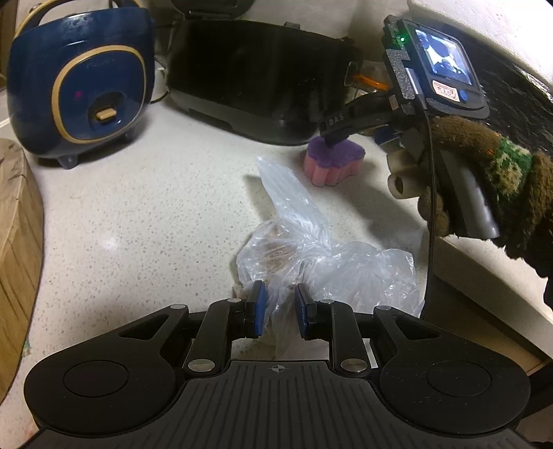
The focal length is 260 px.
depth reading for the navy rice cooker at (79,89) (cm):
17.1
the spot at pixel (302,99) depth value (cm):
31.1
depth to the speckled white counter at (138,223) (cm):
20.3
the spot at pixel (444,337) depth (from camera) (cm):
6.4
